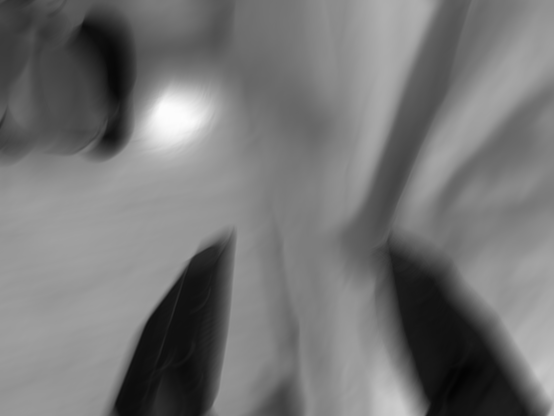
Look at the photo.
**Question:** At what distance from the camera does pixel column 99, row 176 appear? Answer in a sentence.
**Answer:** The camera's distance to pixel column 99, row 176 comes out to 565 mm.

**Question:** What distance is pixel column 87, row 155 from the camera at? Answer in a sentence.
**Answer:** Pixel column 87, row 155 is at a depth of 558 mm.

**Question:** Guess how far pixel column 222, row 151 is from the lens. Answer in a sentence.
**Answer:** The camera's distance to pixel column 222, row 151 comes out to 616 mm.

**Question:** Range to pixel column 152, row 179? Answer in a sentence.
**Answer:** The depth of pixel column 152, row 179 is 590 mm.

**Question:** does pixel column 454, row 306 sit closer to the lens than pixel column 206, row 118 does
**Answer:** Yes

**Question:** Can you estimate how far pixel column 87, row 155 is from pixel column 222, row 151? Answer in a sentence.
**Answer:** Pixel column 222, row 151 and pixel column 87, row 155 are 215 mm apart.

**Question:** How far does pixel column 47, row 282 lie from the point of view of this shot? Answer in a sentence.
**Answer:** The image puts pixel column 47, row 282 at a depth of 591 mm.

